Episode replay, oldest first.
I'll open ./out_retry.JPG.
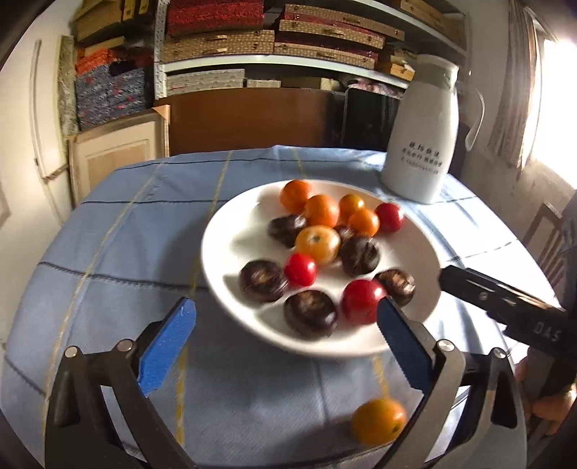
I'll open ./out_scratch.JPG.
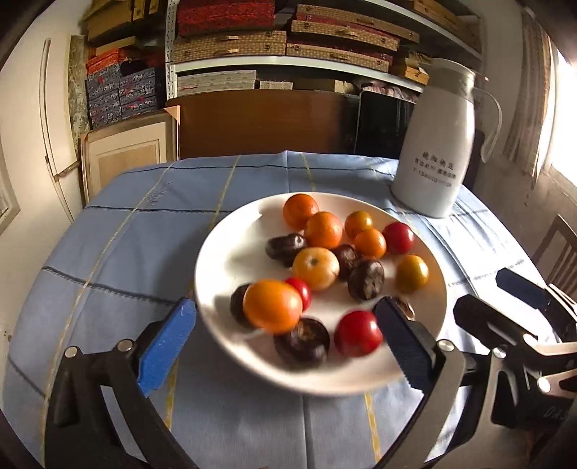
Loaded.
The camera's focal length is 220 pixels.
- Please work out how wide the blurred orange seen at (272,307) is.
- 4.1 centimetres
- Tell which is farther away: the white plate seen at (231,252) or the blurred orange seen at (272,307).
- the white plate
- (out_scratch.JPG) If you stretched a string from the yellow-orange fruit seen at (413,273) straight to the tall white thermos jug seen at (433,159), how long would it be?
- 23.3 centimetres
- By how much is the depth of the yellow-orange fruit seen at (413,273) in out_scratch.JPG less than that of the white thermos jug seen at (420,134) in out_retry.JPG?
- 11.6 centimetres
